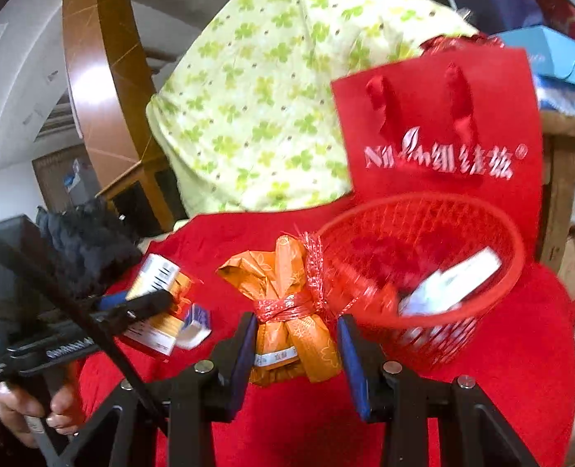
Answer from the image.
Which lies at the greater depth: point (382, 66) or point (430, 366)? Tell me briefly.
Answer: Looks like point (382, 66).
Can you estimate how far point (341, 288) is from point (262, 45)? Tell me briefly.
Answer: Looks like 116.0 cm.
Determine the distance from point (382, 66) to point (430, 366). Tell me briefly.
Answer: Looks like 39.7 cm.
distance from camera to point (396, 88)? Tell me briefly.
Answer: Maybe 30.2 cm.
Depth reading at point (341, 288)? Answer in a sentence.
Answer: It's 22.5 cm away.
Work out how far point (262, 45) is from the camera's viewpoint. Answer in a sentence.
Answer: I'd estimate 92.0 cm.
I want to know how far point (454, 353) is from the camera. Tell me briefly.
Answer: 19.8 cm.
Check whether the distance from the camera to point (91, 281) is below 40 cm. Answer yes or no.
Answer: no
